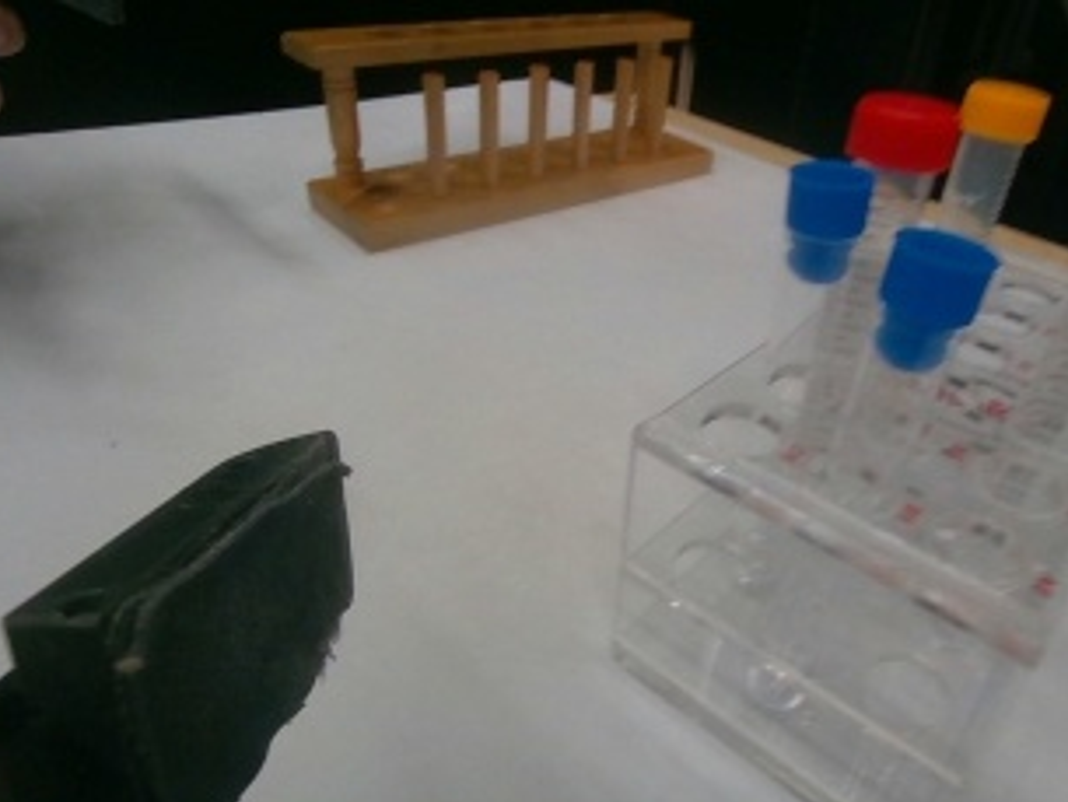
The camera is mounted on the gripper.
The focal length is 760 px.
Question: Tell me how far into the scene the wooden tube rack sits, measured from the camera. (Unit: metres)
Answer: 0.39 meters

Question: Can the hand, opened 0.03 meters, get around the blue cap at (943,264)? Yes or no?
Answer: yes

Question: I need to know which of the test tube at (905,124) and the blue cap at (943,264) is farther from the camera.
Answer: the test tube

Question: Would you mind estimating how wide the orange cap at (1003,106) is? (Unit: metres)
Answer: 0.02 meters

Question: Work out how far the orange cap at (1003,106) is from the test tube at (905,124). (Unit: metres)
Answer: 0.07 meters

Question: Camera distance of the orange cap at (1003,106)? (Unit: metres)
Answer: 0.20 meters

